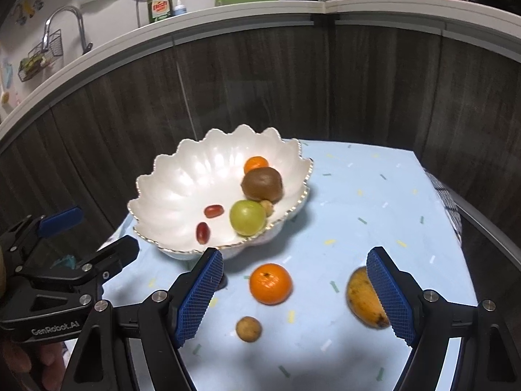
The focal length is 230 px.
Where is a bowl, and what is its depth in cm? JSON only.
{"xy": [204, 172], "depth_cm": 40.4}
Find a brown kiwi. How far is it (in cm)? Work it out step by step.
Pixel: (261, 183)
Endpoints: (242, 181), (282, 186)
Size in pixels = sqrt((282 - 242)^2 + (186 - 181)^2) = 40 px
True size: about 6.0 cm
Distance = focal length * true size / size in pixels = 230 * 6.0 / 40 = 34.5 cm
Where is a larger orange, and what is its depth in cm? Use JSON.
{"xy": [269, 282], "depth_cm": 21.8}
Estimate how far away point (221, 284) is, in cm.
24.6
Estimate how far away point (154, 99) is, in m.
0.461
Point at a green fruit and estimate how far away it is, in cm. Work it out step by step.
Pixel: (247, 215)
Endpoints: (229, 218), (265, 218)
Size in pixels = 265 - 229 = 36 px
True size: about 4.7 cm
Distance = focal length * true size / size in pixels = 230 * 4.7 / 36 = 30.0 cm
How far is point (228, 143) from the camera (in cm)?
41.7
